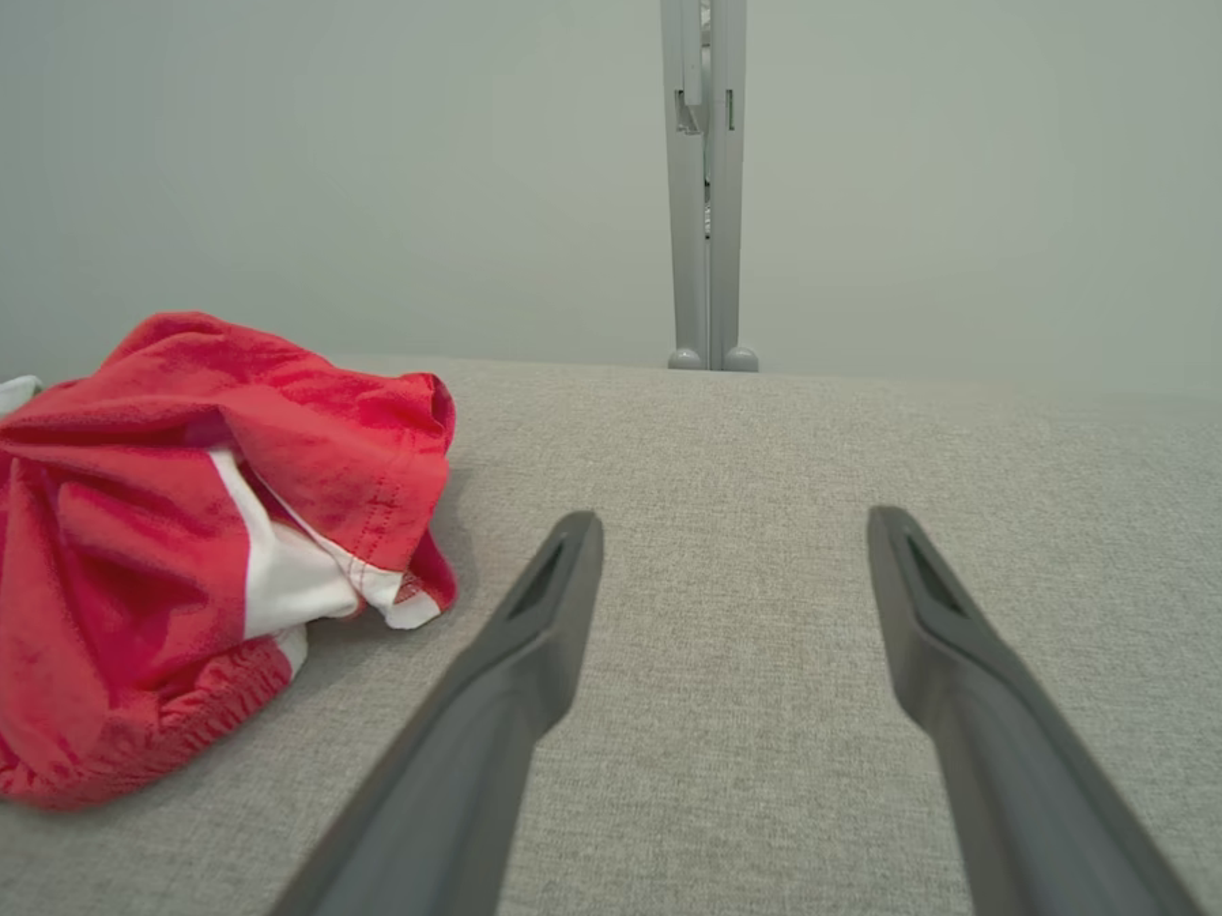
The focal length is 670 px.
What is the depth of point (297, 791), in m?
0.186
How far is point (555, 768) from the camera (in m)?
0.193
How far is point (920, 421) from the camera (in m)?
0.361
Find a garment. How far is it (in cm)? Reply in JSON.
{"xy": [90, 577], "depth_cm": 19.5}
